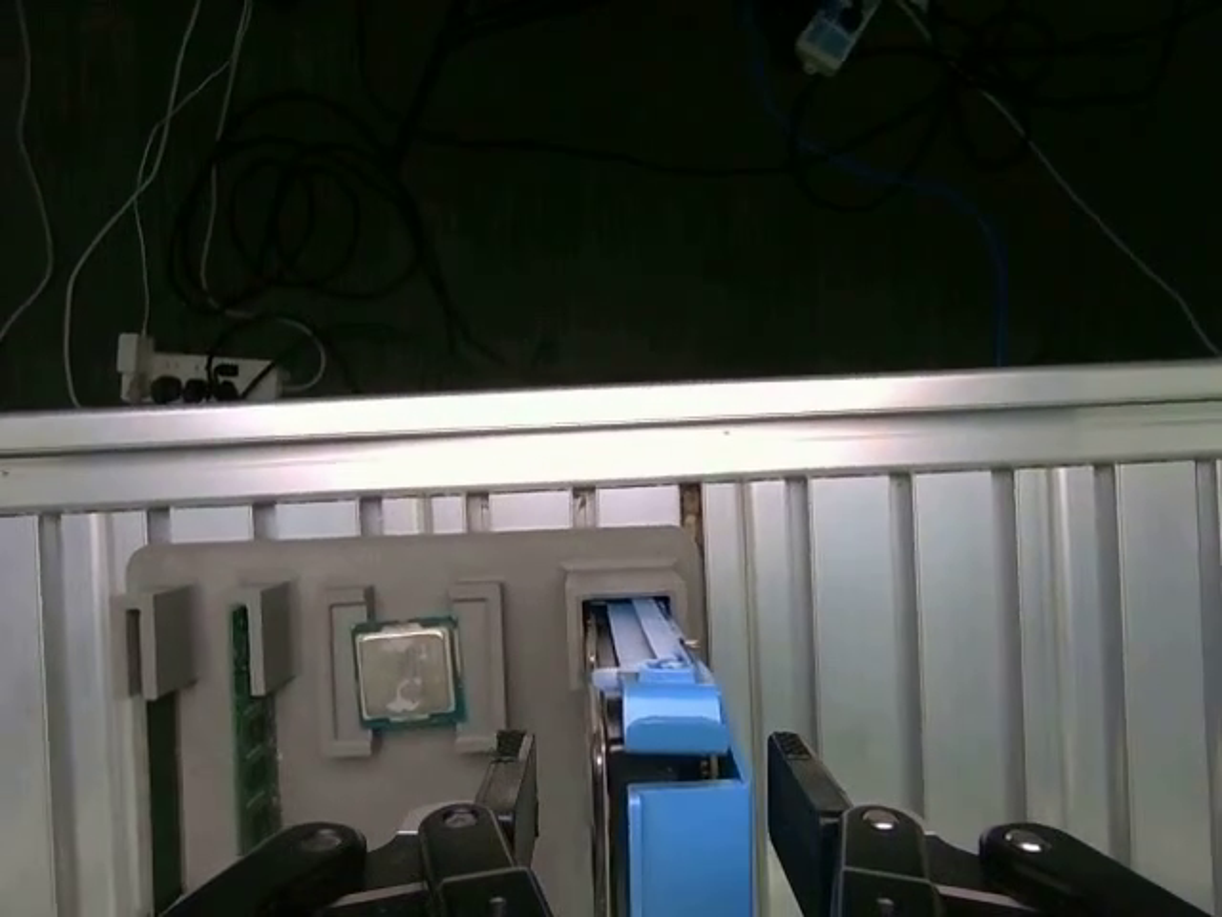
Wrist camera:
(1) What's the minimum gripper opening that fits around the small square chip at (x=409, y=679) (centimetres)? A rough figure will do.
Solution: I'd put it at 4 cm.
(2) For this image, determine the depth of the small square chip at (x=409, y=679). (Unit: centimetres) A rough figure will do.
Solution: The camera is 26 cm from the small square chip at (x=409, y=679).
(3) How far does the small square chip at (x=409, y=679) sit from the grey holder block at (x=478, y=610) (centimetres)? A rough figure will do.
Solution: approx 3 cm
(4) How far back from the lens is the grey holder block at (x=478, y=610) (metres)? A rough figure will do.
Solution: It's 0.27 m away.
